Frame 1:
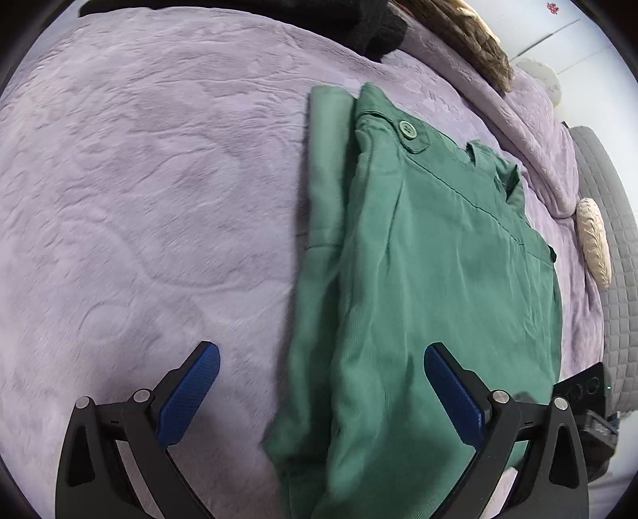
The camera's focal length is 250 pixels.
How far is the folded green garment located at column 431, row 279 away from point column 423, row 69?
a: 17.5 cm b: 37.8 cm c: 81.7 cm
b: 37.8 cm
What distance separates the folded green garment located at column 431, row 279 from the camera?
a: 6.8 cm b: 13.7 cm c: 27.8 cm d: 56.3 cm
b: 13.7 cm
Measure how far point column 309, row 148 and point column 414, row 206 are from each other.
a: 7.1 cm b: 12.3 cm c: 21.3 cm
a: 7.1 cm
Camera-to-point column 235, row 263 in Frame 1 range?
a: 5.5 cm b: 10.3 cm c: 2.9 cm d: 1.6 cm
b: 10.3 cm
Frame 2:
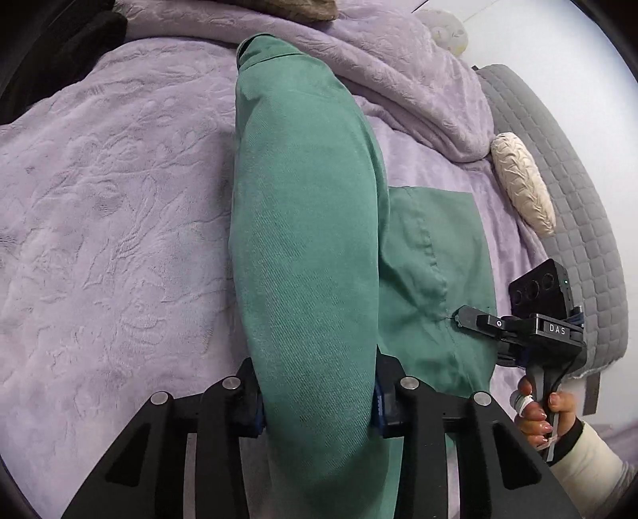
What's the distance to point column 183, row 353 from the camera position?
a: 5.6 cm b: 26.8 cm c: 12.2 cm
c: 12.2 cm
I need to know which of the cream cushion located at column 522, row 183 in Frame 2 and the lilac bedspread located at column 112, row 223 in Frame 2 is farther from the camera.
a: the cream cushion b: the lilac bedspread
a: the cream cushion
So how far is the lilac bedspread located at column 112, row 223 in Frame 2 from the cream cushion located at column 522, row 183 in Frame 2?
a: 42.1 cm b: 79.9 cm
b: 79.9 cm
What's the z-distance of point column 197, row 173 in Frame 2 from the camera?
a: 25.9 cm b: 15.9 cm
b: 15.9 cm
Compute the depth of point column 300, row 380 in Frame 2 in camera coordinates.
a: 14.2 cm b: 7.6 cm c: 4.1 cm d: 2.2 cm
b: 7.6 cm
